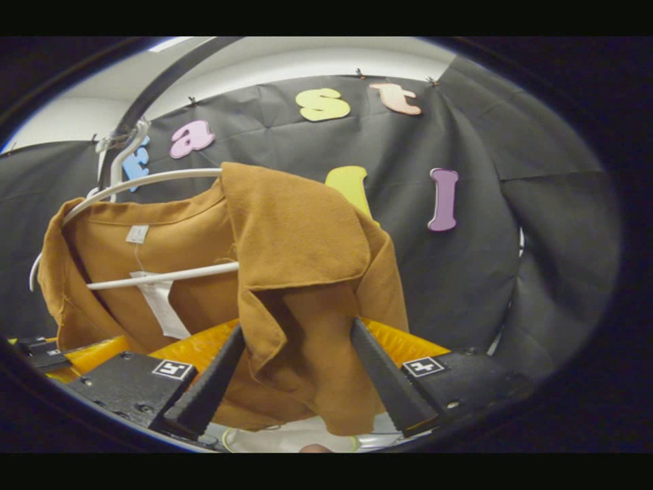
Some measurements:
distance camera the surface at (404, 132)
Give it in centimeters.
52.5 centimeters
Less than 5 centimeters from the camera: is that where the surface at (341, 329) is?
no
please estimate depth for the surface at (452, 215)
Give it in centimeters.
59.2 centimeters
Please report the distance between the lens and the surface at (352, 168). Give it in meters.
0.585 meters
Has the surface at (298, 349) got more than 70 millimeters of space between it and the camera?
yes
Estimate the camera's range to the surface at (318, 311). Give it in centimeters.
13.2 centimeters
